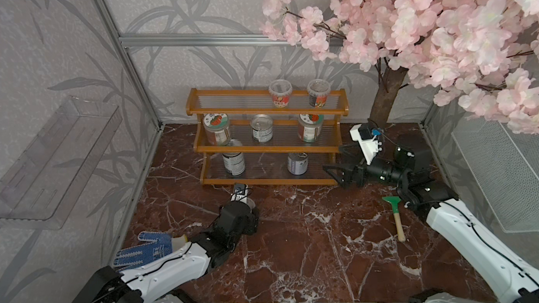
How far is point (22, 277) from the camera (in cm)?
63.0
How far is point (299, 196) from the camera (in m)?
1.010
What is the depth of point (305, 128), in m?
0.912
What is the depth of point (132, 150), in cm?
110.1
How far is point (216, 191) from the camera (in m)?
1.020
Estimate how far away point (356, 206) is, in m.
0.980
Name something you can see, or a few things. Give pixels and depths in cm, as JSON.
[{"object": "green scraper wooden handle", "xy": [401, 235], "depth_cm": 89.7}]
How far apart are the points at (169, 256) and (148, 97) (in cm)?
79.2
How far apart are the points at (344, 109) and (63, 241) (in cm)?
85.2
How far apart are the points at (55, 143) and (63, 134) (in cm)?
3.0
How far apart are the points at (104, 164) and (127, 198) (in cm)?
18.6
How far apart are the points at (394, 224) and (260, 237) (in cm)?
43.8
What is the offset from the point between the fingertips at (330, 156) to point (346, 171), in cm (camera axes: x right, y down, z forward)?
1.8, 3.0, -9.6
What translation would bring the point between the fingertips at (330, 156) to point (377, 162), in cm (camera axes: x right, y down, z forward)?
9.5, 1.0, -7.8
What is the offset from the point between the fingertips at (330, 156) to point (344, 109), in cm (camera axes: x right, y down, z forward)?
6.2, -13.6, 11.3
